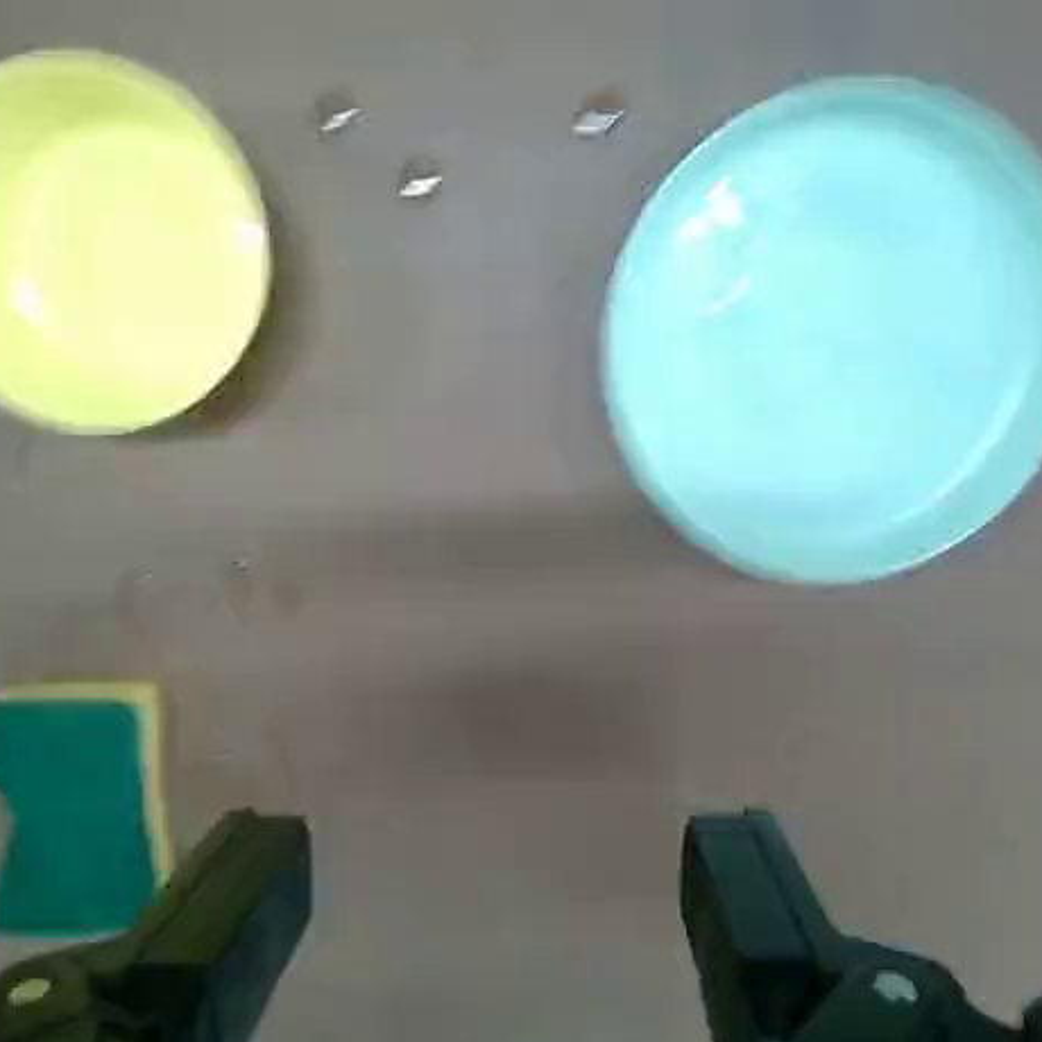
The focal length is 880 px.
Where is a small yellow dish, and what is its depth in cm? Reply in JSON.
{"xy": [84, 225], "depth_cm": 32.2}
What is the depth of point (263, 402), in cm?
34.5
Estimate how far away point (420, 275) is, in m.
0.34
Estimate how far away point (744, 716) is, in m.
0.38
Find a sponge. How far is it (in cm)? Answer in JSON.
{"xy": [69, 753], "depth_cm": 34.7}
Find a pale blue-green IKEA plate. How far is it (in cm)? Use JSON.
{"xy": [850, 304], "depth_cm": 34.3}
